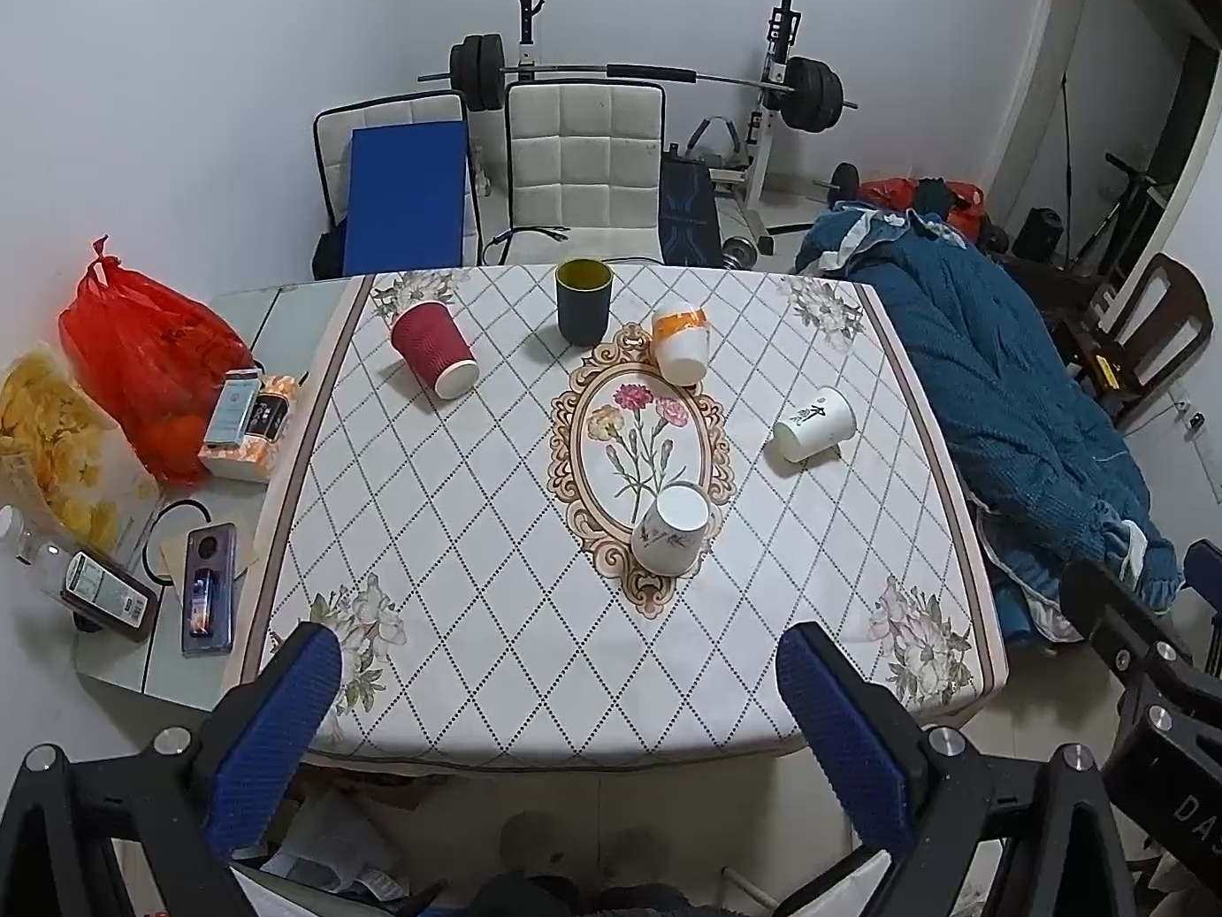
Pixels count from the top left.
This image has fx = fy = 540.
Question: 1 inch wide hole, the red paper cup at [426, 336] pass or not
Yes or no?
Answer: No.

Question: Depth reading at the red paper cup at [426, 336]?
Answer: 25.2 inches.

Question: The blue blanket at [1011, 412] from the red paper cup at [426, 336], distance?
Answer: 55.7 inches.

Question: Find the depth of the orange-and-white cup at [676, 324].
Answer: 25.5 inches.

Question: What's the camera depth reading for the blue blanket?
Answer: 41.0 inches.

